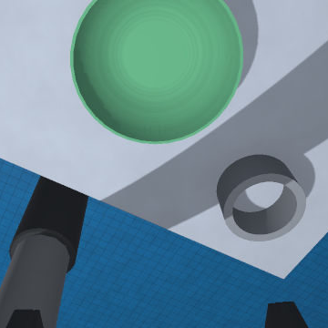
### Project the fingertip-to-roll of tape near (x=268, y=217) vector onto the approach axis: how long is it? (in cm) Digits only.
33.2

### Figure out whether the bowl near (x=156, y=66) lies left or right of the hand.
right

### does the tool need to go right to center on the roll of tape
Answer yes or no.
yes

